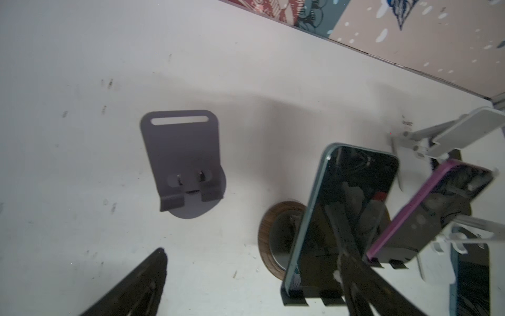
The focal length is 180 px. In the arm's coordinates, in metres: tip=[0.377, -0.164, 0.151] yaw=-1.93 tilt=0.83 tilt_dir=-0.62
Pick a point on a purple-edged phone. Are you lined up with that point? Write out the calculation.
Purple-edged phone: at (458, 180)
Where the gripper would land, going straight down: (219, 235)
Offset right in the picture ≈ 0.222 m
Offset up in the picture ≈ 0.050 m
Picture right, in the arm's axes = (cos(yaw), sin(yaw)) = (cos(-1.93), sin(-1.93)) = (-0.352, -0.936)
Picture up, in the arm's axes = (-sin(yaw), cos(yaw)) = (0.936, -0.352)
Move = offset right · picture right + offset up · picture up = 0.222 · (-0.352, -0.936) + 0.050 · (0.936, -0.352) = (-0.031, -0.225) m
Target = tip + move = (0.377, -0.164) + (-0.031, -0.225) = (0.346, -0.389) m
Length of the move = √((-0.031)² + (-0.225)²) = 0.227 m
Lined up (within 0.02 m)? 0.227 ≥ 0.02, so no
